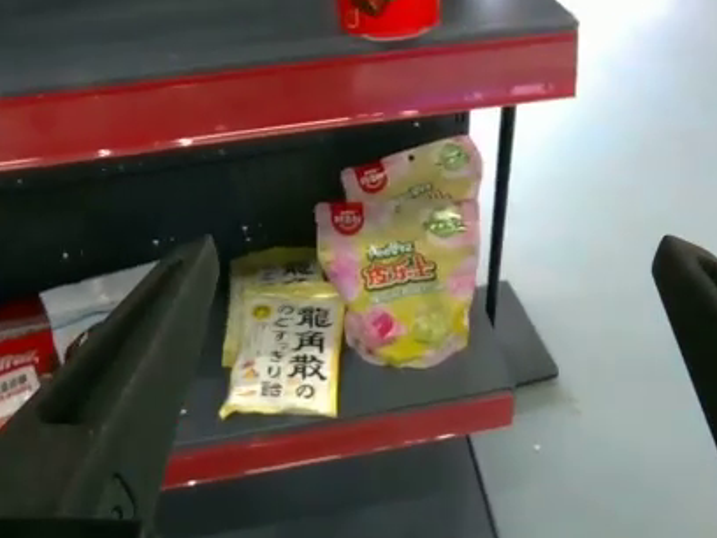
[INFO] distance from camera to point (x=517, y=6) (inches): 14.8
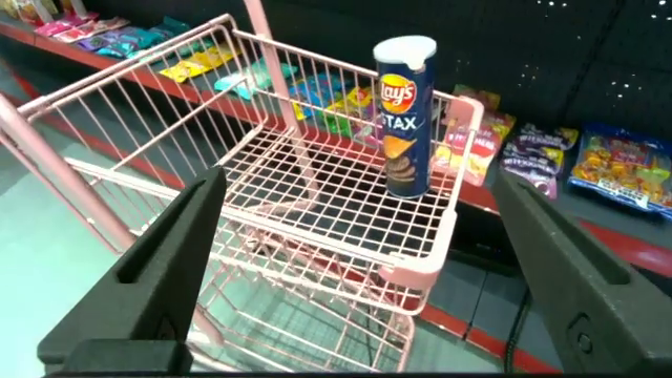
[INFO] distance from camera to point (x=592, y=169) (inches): 25.2
